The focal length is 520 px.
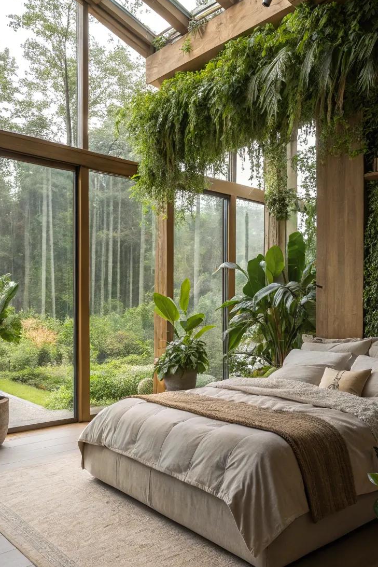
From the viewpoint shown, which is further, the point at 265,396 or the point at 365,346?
the point at 365,346

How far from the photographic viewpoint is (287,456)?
253 centimetres

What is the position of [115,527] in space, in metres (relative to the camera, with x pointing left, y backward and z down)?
(0.41, -2.92, 1.36)

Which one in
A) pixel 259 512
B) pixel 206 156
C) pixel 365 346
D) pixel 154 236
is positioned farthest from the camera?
pixel 154 236

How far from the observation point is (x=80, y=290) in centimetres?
540

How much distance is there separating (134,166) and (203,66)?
138cm

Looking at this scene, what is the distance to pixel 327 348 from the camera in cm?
451

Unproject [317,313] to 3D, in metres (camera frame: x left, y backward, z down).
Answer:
(-1.24, -4.99, 0.29)

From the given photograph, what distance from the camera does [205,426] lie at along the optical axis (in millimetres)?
2931

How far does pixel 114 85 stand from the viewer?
19.2 ft

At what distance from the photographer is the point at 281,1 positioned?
472 centimetres

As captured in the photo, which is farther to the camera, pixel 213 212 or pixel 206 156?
pixel 213 212

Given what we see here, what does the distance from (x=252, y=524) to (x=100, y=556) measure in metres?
0.81

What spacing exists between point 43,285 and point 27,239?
48 cm

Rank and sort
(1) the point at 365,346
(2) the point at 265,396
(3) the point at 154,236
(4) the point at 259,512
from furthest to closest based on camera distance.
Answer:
(3) the point at 154,236 > (1) the point at 365,346 > (2) the point at 265,396 > (4) the point at 259,512

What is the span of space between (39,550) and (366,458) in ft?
5.87

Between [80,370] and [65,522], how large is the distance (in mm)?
2517

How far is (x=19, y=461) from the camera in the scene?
414cm

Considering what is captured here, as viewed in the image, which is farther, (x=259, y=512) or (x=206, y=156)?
(x=206, y=156)

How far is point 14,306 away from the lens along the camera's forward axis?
499 cm

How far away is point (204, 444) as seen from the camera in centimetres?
277

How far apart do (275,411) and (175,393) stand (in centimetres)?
83

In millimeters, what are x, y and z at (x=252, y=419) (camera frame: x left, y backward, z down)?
(-358, -2936, 767)
